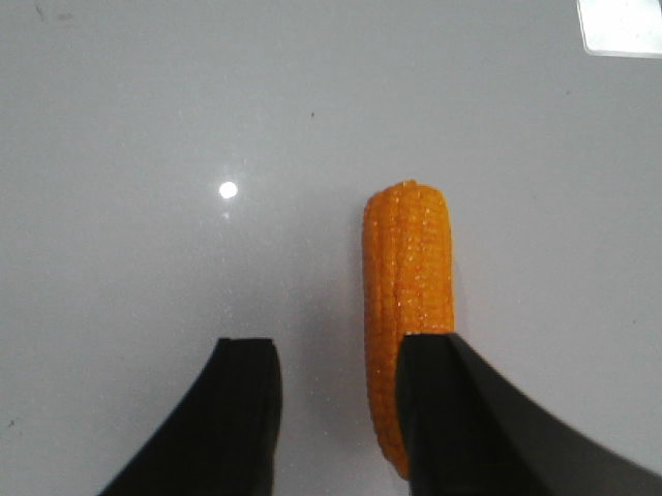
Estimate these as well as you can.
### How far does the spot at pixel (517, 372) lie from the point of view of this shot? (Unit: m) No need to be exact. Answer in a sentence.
It's roughly 0.25 m from the lens.

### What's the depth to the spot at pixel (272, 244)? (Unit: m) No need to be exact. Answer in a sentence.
I'd estimate 0.28 m.

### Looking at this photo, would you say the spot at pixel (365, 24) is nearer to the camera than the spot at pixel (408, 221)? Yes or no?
No

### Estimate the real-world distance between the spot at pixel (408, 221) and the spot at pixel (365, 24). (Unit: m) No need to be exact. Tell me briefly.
0.18 m or so.

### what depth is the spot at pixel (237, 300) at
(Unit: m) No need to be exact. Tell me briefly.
Looks like 0.27 m.

